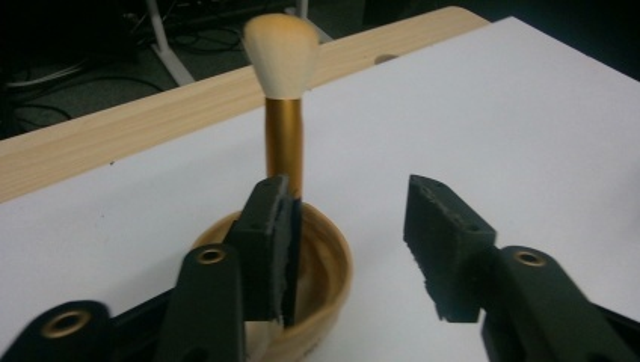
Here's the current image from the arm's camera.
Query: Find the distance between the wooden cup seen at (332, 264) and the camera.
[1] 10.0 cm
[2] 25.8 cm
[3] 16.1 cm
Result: 3
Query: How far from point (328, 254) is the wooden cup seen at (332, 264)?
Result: 0.6 cm.
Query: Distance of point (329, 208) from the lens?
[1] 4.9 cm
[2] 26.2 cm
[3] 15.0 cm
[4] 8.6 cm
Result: 2
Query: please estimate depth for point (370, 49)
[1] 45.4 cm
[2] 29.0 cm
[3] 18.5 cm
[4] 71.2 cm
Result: 1
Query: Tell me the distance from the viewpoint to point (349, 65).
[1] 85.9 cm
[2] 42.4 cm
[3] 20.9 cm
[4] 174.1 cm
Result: 2
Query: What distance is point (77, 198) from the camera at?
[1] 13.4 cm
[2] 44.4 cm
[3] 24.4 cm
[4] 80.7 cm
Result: 3
